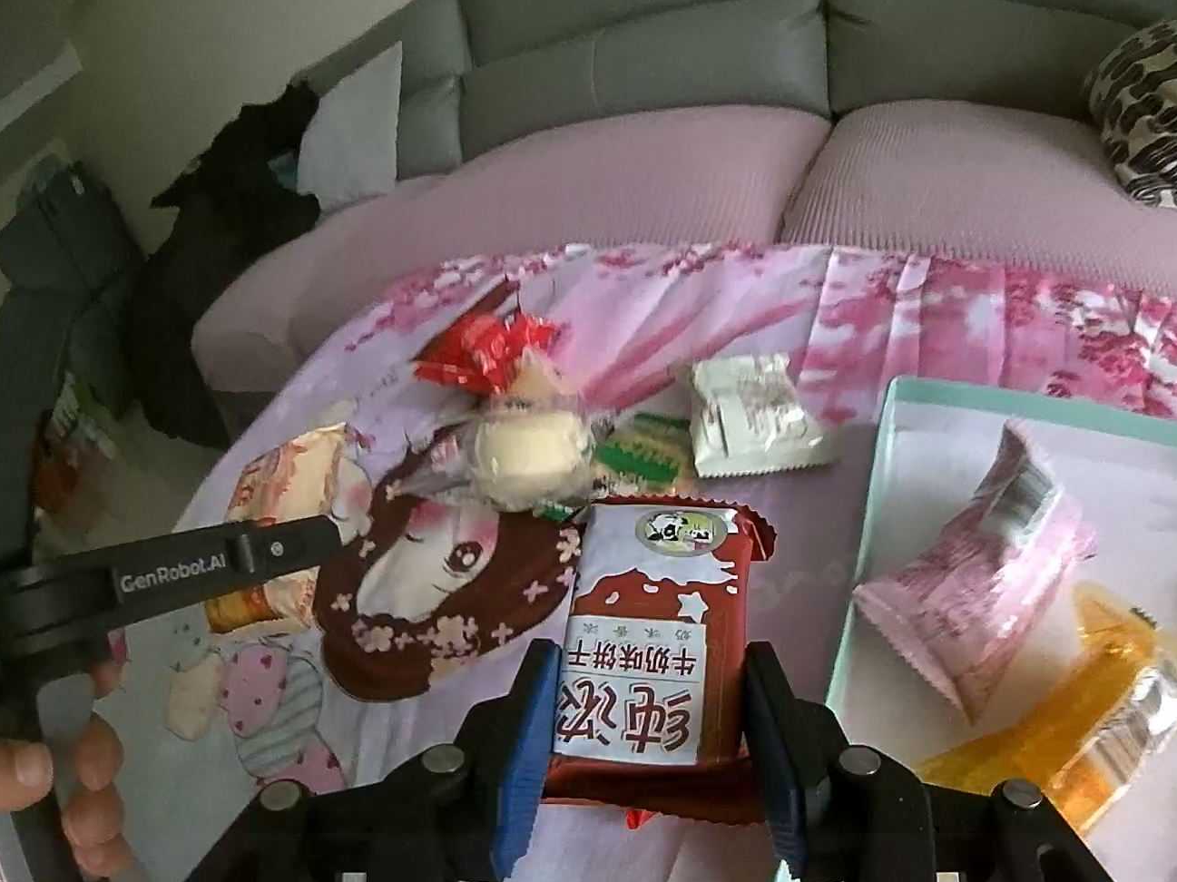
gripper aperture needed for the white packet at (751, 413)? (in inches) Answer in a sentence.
The real-world width of the white packet at (751, 413) is close to 2.1 in.
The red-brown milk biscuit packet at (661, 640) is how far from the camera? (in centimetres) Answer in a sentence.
The red-brown milk biscuit packet at (661, 640) sits 11.4 cm from the camera.
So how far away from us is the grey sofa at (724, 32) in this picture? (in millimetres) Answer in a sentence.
Relative to the camera, the grey sofa at (724, 32) sits at a depth of 693 mm.
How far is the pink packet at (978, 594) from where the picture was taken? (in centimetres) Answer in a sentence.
Along the camera's viewing axis, the pink packet at (978, 594) is 14.9 cm out.
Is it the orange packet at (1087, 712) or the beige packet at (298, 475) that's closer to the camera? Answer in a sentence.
Comparing the orange packet at (1087, 712) and the beige packet at (298, 475), the smaller distance from the camera belongs to the orange packet.
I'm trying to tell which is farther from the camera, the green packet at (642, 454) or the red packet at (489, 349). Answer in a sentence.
Of the green packet at (642, 454) and the red packet at (489, 349), the one with the larger depth is the red packet.
